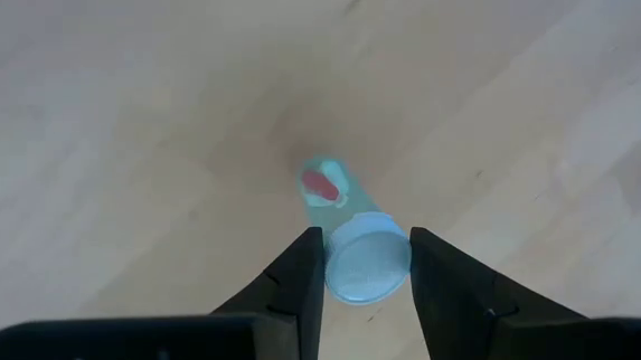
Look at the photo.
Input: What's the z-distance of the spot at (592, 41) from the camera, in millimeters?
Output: The camera is 176mm from the spot at (592, 41).
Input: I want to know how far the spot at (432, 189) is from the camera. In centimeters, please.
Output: Its depth is about 17.9cm.
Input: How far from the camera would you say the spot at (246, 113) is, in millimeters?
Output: 148mm from the camera.
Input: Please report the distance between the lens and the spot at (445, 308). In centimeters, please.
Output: About 7.5cm.
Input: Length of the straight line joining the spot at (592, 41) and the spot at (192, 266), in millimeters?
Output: Somewhere around 222mm.
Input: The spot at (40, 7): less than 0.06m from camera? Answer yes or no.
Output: no
